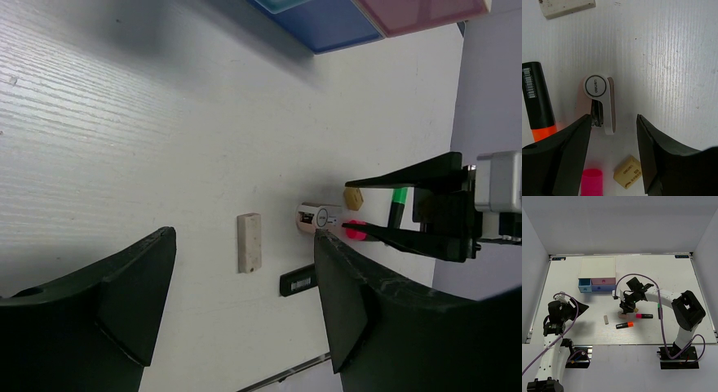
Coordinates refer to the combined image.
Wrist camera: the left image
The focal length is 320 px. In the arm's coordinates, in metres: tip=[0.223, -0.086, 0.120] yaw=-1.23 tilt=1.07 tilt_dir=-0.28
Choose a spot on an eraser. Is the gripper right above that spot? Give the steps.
Eraser: pixel (249, 242)
Where the gripper would land: (133, 212)
Offset right in the image ≈ 0.105 m
Offset up in the image ≈ -0.037 m
Image right, in the arm's axes = (cos(yaw), sin(yaw)) = (cos(-1.23), sin(-1.23)) = (0.334, -0.942)
Image up, in the arm's axes = (-sin(yaw), cos(yaw)) = (0.942, 0.334)
Move = offset right * image right + offset up * image up = 0.105 * (0.334, -0.942) + (-0.037) * (0.942, 0.334) = (0.000, -0.111) m
New position = tip + move = (0.223, -0.086) + (0.000, -0.111) = (0.223, -0.197) m
Length of the move = sqrt(0.000^2 + (-0.111)^2) = 0.111 m
Lined up (within 0.02 m)? 0.111 >= 0.02, so no
